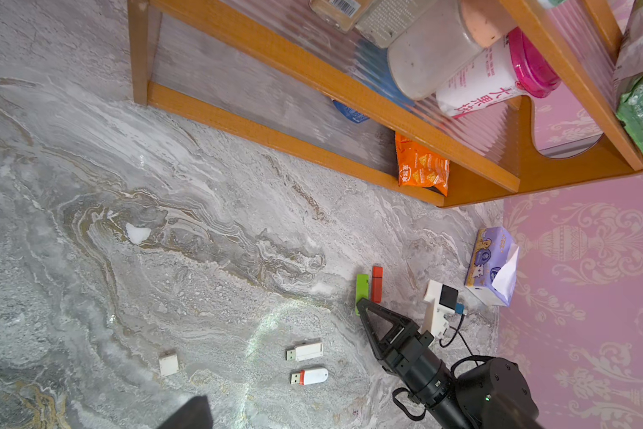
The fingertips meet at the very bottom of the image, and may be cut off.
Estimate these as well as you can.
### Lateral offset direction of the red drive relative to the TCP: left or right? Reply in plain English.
To grasp the red drive, the jaws have to slide right.

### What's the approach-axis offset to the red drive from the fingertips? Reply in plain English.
The approach depth from the fingertips to the red drive is about 33.5 centimeters.

